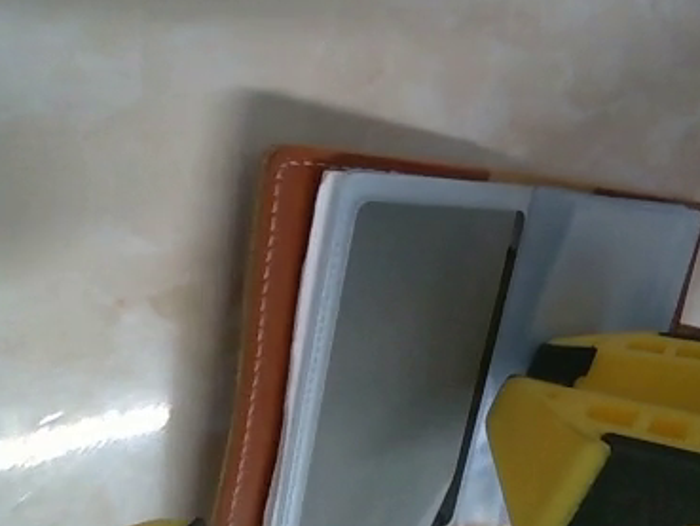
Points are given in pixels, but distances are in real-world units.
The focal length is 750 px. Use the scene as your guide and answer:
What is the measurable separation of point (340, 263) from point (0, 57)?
0.216 feet

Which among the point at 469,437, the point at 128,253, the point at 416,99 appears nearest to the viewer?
the point at 128,253

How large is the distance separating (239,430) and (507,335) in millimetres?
72

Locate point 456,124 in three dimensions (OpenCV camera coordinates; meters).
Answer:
(0.024, -0.031, 0.167)

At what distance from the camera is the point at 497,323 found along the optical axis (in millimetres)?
181

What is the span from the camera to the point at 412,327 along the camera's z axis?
164 millimetres

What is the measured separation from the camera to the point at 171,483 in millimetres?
155

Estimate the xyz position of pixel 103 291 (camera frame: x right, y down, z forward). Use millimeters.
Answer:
(-43, 5, 137)

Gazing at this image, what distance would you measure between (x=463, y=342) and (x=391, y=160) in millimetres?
48

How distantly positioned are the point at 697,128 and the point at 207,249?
15.4 centimetres

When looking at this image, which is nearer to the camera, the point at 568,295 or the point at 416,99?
the point at 416,99

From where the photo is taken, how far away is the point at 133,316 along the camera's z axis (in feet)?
0.462

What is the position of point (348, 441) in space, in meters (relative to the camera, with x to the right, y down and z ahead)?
(0.000, 0.039, 0.162)

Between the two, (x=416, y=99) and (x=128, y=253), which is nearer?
(x=128, y=253)

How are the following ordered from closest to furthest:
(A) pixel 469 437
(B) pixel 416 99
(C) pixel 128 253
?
(C) pixel 128 253, (B) pixel 416 99, (A) pixel 469 437

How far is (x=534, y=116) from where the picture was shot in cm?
17.9

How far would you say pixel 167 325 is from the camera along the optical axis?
0.145 metres

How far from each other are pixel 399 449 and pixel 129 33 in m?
0.104

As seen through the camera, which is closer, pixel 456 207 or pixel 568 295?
pixel 456 207

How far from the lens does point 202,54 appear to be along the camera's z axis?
0.438 feet

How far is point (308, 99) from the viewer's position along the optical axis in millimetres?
147

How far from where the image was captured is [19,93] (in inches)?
4.75

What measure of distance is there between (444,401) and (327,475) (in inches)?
1.35
